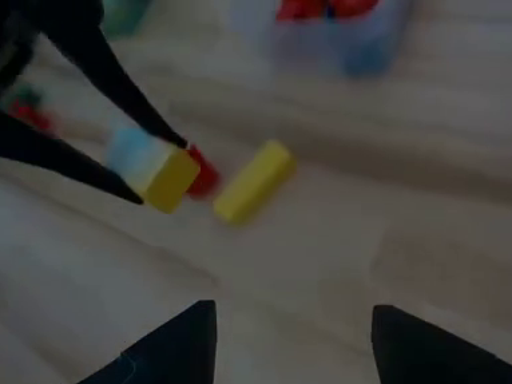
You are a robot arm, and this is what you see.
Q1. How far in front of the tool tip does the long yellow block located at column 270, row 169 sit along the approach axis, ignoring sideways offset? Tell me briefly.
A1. Around 24.6 cm forward.

